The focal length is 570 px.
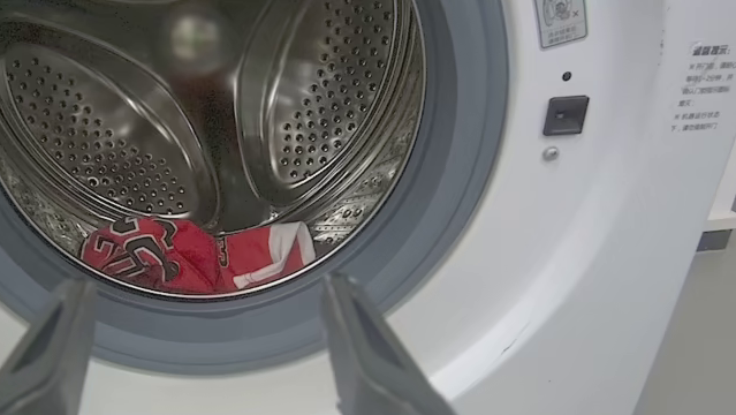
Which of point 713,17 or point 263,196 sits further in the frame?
point 263,196

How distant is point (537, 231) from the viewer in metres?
0.397

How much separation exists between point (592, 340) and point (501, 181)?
13.6cm

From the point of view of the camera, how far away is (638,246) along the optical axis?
39.8cm

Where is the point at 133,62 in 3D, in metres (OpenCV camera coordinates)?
(-0.271, -0.171, 0.635)

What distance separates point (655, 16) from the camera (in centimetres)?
33.7

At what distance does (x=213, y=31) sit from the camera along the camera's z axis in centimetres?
65.4

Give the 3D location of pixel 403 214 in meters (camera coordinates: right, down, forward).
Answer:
(0.022, 0.006, 0.399)

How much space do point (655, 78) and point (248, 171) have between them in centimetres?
48.9

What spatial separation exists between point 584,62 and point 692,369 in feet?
2.392

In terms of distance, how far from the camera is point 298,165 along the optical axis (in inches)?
29.56

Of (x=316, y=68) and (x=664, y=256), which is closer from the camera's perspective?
(x=664, y=256)

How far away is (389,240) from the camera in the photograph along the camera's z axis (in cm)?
39.9

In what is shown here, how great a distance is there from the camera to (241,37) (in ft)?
2.184

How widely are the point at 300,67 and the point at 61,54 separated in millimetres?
283

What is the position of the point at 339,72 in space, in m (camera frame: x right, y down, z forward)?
(-0.038, -0.164, 0.723)

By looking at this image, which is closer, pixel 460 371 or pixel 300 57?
pixel 460 371

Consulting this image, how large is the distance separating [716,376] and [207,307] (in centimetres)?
78.7

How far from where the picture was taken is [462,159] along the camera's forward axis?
362mm

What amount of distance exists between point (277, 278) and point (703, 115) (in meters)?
0.305

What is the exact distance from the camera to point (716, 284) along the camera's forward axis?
1.135 metres
